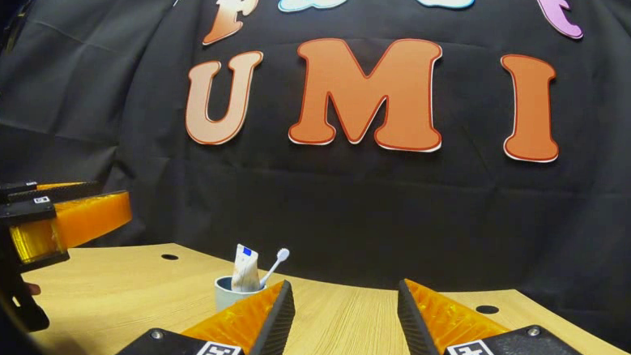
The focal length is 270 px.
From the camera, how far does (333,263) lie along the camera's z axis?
2.160 ft

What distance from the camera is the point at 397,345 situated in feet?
1.005

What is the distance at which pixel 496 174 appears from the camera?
0.496 metres

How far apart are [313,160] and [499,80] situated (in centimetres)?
52.5

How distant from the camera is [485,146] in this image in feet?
1.638

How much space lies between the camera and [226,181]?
2.426 ft

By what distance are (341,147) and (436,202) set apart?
10.72 inches

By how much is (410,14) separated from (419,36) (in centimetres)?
9.2

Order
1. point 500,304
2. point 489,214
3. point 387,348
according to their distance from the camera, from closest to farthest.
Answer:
point 387,348 < point 500,304 < point 489,214

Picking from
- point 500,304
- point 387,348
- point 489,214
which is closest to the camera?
point 387,348

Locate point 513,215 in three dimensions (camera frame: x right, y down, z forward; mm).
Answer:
(470, 107, 485)

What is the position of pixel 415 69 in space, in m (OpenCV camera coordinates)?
(0.235, -0.295, 0.539)

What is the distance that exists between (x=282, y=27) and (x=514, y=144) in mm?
738

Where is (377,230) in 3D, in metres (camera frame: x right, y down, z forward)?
(0.149, 0.149, 0.612)

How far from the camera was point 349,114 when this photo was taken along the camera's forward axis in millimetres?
609

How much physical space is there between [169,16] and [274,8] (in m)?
0.487

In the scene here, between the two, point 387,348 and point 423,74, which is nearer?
point 387,348

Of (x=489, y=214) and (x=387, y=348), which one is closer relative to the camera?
(x=387, y=348)

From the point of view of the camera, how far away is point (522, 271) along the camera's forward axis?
477mm

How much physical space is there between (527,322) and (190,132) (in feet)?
3.394

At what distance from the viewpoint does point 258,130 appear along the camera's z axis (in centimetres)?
70.3

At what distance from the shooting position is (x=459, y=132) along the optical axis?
1.704 ft
